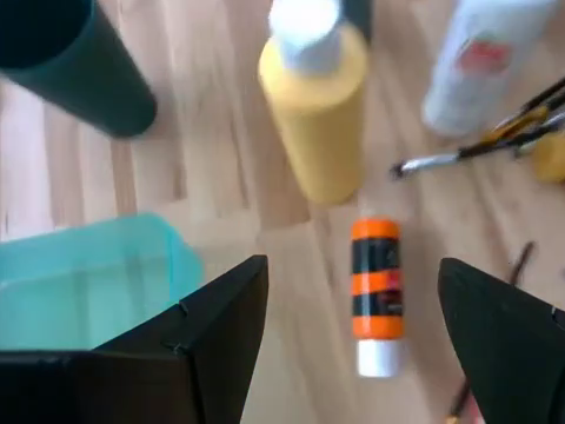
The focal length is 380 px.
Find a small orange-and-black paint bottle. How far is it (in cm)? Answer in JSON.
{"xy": [376, 272], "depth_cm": 24.1}
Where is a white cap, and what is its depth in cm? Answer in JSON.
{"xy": [303, 19], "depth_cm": 14.2}
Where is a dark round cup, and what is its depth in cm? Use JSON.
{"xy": [46, 41], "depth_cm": 27.5}
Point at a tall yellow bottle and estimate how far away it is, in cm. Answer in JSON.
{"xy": [313, 58], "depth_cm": 15.0}
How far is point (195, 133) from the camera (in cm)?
32.0
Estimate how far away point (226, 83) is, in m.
0.332
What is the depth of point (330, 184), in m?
0.254
